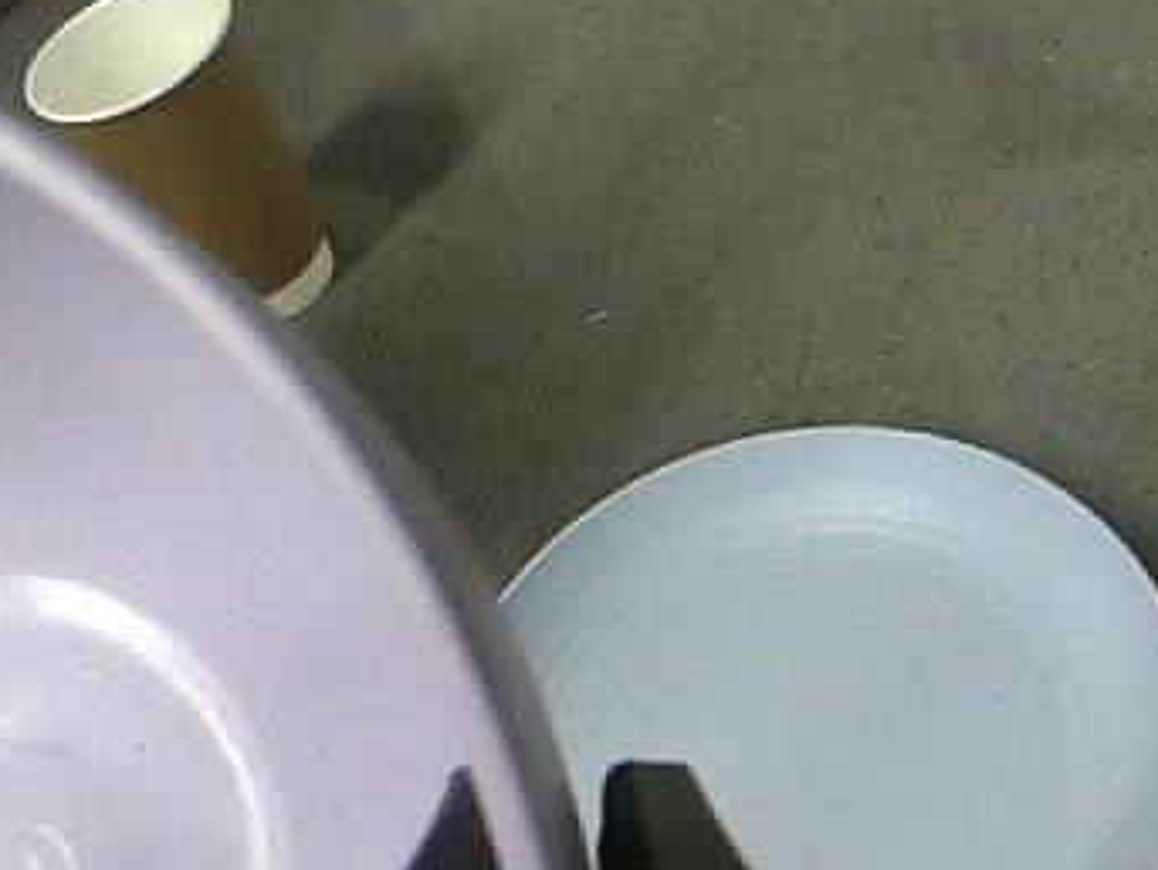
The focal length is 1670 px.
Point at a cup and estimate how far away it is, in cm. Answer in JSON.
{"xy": [147, 82], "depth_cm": 67.9}
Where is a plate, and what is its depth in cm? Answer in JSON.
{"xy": [912, 665], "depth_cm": 50.0}
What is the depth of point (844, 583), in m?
0.525
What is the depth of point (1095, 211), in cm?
60.8
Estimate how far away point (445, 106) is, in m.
0.778
